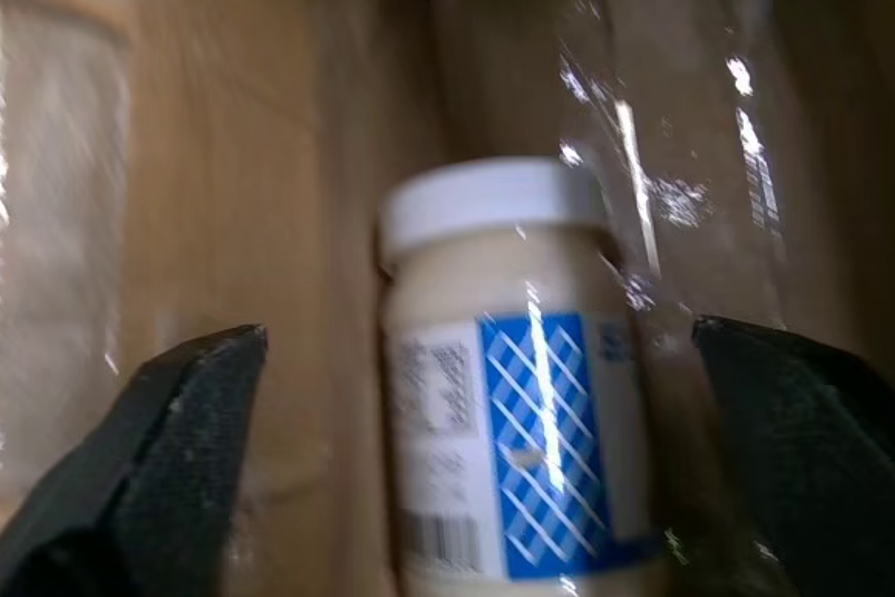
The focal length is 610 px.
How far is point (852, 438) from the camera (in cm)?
6.6
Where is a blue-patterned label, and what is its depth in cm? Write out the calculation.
Position in the image: (521, 418)
Endpoints: (509, 316), (531, 578)
Span in the image = √((531 − 509)² + (578 − 316)²) = 263 px
Physical span ≈ 4.5 cm
Distance = focal length × physical span / span in the image = 610 × 4.5 / 263 = 10.4 cm
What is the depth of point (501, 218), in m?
0.118
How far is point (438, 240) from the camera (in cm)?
12.3
